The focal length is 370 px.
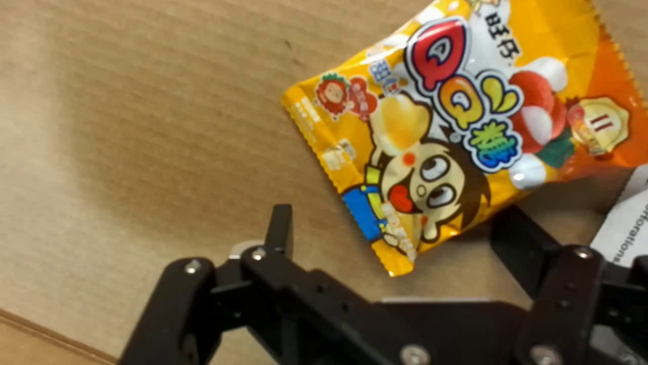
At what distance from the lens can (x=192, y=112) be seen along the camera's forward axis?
0.566 feet

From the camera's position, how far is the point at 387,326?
0.077 m

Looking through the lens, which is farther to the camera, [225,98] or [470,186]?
[225,98]

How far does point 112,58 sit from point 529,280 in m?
0.200

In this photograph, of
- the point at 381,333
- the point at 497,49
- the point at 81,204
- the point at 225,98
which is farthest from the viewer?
the point at 81,204

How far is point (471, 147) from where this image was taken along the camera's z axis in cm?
14.3

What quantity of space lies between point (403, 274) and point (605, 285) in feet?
0.269

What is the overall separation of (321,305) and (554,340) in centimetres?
4.8

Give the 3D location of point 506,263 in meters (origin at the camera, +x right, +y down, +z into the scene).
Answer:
(0.073, 0.032, 0.151)

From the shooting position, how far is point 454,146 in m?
0.144

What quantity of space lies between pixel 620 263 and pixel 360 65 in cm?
12.7

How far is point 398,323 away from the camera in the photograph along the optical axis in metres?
0.078

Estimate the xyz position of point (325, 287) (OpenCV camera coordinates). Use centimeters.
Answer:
(0.0, 2.6, 9.3)

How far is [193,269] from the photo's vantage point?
10.5 centimetres

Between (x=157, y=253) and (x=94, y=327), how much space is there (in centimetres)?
6.3

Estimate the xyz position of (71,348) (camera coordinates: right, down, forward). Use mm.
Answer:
(-145, 94, 211)

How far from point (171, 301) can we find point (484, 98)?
0.402 ft

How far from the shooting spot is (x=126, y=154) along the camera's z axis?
0.181m

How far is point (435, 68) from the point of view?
0.137m

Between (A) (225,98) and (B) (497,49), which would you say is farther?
(A) (225,98)

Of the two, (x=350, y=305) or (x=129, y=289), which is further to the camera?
(x=129, y=289)

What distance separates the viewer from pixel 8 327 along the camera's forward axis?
0.211 metres

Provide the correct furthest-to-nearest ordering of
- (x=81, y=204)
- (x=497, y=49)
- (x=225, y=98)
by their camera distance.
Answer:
(x=81, y=204) → (x=225, y=98) → (x=497, y=49)
